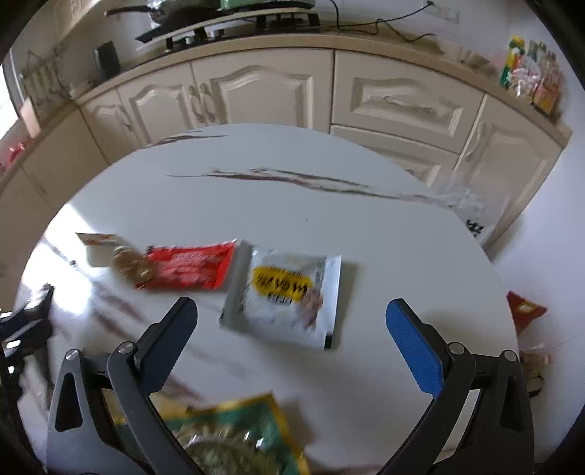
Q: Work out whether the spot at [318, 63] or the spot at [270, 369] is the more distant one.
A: spot at [318, 63]
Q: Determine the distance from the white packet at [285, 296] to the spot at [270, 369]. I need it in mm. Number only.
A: 45
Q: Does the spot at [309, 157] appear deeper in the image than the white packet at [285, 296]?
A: yes
